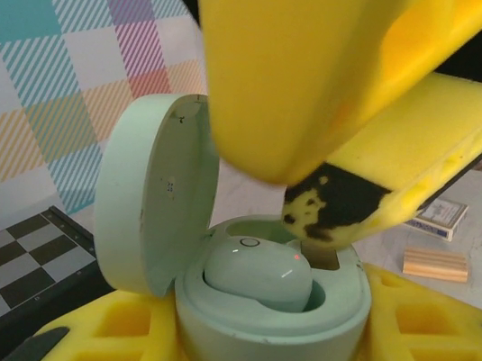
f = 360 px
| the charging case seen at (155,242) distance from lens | 6.6 cm. |
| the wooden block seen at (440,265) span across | 2.8 cm. |
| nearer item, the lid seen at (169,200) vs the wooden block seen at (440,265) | The lid. |
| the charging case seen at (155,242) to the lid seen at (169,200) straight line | 1.1 cm. |
